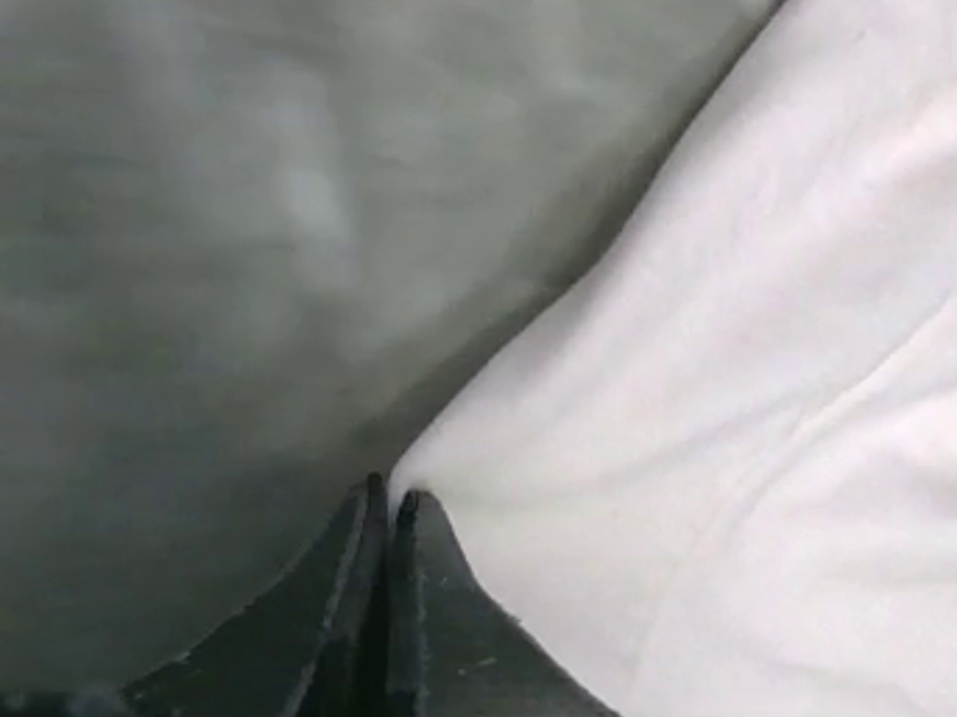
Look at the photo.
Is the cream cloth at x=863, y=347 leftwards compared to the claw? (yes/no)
no

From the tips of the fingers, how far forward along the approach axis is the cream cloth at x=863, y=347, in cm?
5.2

